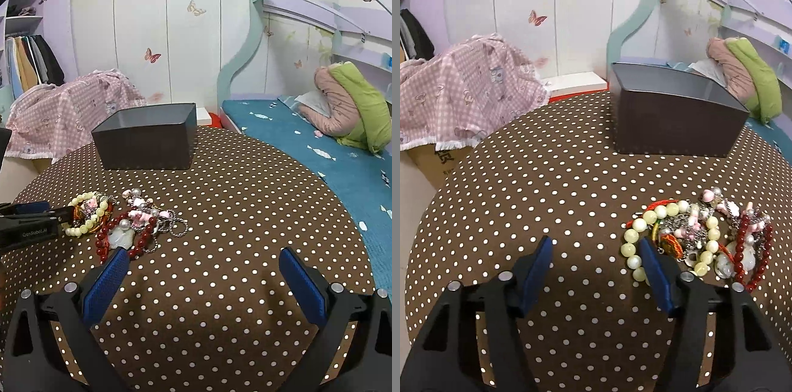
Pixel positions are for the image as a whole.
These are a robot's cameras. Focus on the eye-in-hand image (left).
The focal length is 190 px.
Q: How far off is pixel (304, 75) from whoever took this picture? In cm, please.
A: Around 120.9 centimeters.
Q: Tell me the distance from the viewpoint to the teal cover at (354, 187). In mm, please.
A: Around 589 millimeters.
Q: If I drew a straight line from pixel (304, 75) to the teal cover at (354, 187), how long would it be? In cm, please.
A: Around 126.3 centimeters.
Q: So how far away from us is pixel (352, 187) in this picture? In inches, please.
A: Around 23.2 inches.
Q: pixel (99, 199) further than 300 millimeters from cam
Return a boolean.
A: False
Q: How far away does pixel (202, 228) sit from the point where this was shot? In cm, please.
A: Around 18.1 centimeters.
